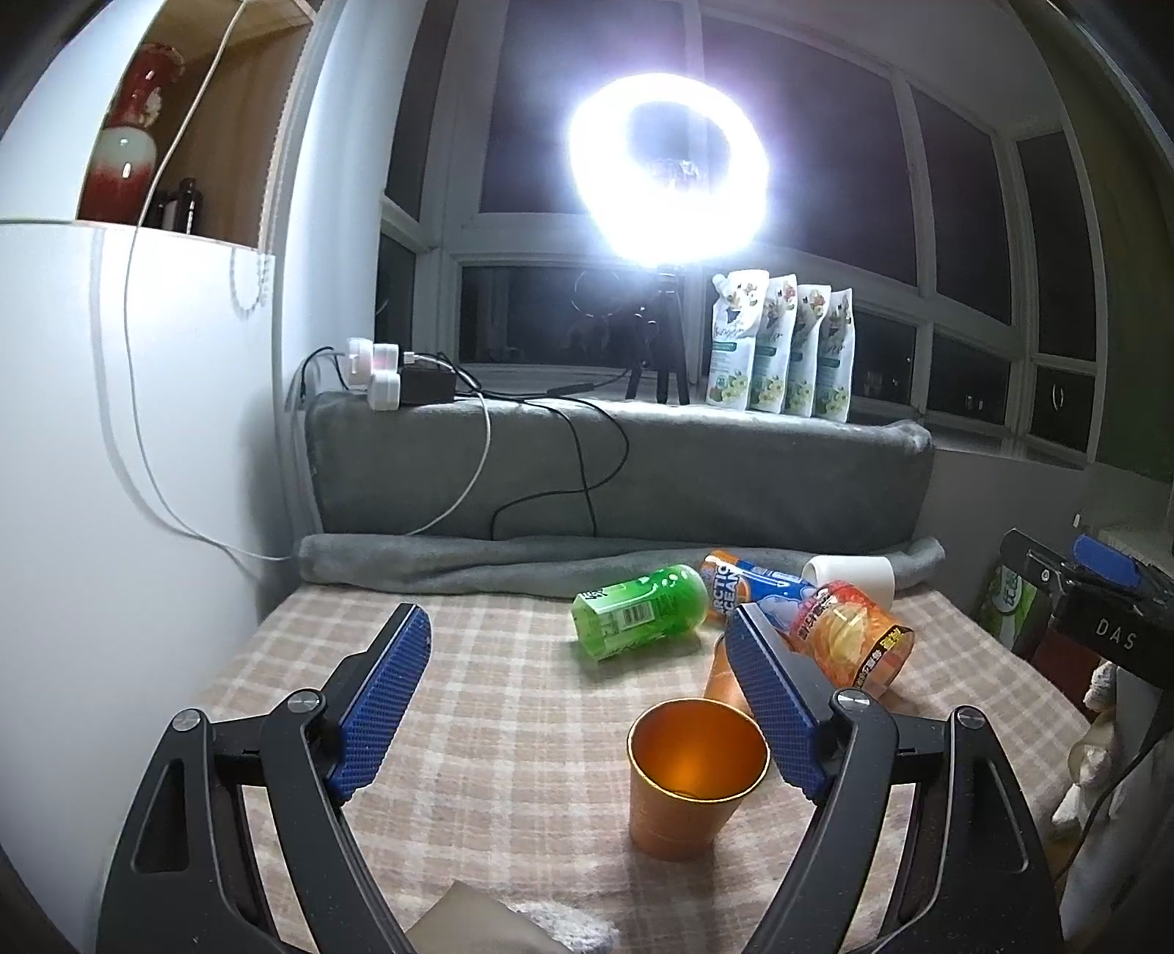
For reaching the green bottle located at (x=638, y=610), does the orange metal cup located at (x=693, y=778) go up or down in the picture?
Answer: up
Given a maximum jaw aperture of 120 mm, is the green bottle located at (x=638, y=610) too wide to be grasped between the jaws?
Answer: No.
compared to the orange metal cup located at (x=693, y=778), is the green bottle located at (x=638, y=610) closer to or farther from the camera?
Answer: farther
